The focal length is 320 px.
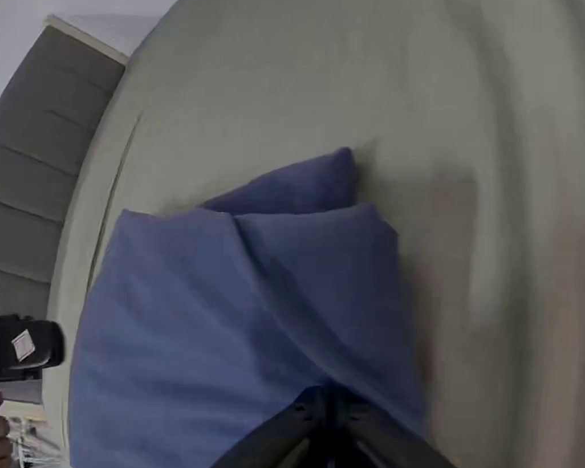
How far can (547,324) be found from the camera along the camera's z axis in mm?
70

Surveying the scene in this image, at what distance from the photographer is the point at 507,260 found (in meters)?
0.083

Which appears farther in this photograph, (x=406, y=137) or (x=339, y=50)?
(x=339, y=50)

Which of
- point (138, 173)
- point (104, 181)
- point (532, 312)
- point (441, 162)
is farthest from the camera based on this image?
point (104, 181)

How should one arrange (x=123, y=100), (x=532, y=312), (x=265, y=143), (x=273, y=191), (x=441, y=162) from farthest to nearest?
(x=123, y=100) → (x=265, y=143) → (x=273, y=191) → (x=441, y=162) → (x=532, y=312)

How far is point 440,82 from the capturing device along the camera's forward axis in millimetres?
118

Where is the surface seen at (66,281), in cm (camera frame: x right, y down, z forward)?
(-41.3, 7.8, 49.9)

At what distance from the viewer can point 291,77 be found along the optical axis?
0.628 feet

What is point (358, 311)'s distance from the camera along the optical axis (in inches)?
3.93

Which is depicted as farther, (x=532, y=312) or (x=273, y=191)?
(x=273, y=191)

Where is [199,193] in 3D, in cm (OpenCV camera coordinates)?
(-6.5, -2.8, 22.0)

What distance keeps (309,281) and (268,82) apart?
15.7 cm

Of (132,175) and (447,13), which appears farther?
(132,175)

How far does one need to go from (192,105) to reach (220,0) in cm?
25.2

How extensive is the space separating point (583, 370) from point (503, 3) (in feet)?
0.520

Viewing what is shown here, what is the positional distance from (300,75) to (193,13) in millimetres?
472

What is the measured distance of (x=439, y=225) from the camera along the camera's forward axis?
102 millimetres

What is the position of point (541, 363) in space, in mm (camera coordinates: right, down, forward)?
(69, 36, 67)

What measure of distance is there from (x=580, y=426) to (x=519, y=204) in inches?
2.79

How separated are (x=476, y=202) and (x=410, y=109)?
53 millimetres

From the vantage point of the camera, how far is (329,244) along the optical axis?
0.356ft

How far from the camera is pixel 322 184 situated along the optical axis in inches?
5.38

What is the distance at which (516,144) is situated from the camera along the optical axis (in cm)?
9.0
